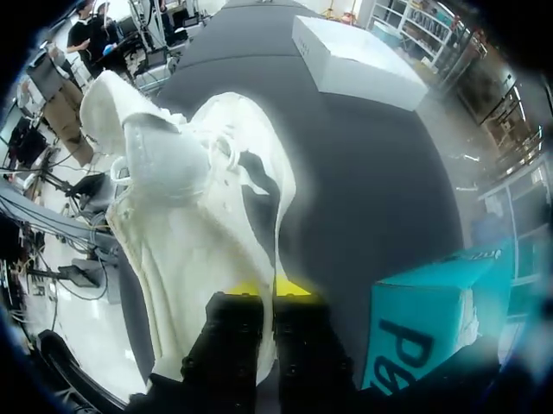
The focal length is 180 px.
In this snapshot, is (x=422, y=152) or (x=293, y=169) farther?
(x=422, y=152)

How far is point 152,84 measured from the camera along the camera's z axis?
1.216 metres

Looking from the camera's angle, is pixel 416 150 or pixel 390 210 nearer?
pixel 390 210

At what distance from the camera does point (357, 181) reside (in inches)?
10.42

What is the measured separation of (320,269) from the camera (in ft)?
0.746

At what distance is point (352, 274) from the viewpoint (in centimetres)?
22.5

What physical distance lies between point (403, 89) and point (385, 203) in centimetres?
30.1

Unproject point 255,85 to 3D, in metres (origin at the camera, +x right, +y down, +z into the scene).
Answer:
(-0.033, -0.266, 0.325)

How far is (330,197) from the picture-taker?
256 mm

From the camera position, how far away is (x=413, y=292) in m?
0.134

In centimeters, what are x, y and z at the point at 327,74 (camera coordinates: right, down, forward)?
(11.4, -27.0, 27.7)

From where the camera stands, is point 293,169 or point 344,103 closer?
point 293,169

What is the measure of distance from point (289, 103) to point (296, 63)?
0.187 meters

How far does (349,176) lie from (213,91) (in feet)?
1.063

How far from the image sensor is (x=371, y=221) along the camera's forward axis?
24.7cm

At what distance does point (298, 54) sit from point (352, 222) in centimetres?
48.4

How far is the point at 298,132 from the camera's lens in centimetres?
28.8
